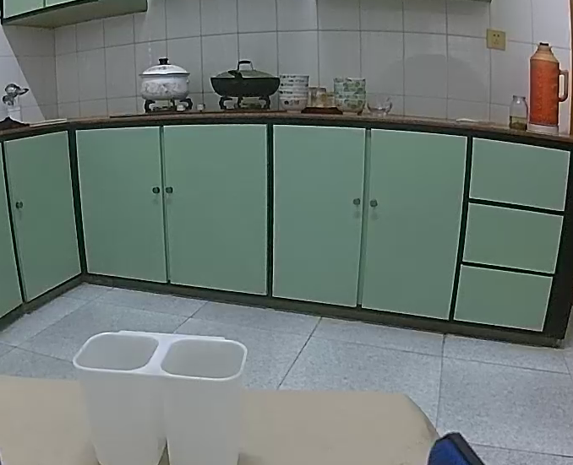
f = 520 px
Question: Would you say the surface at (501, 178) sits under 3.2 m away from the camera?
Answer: Yes

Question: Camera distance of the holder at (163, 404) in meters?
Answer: 0.43

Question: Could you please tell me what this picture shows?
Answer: It shows a tiled kitchen with light green cabinets, cookware on the counter, and a white two-compartment container on a beige surface in the foreground.

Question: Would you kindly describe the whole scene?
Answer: The scene is a kitchen with light green cabinets and drawers beneath a long counter, set against a white tiled wall. Two pots sit on burners, with bowls, jars and a reddish-orange flask further along the counter. In the foreground, a white container with two open compartments stands on a beige surface above a grey tiled floor.

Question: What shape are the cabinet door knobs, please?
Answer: Small and round

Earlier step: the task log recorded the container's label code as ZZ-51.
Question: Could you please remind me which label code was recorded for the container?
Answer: The recorded label code was ZZ-51.

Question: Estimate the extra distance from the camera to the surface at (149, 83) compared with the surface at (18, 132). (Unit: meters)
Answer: 0.36

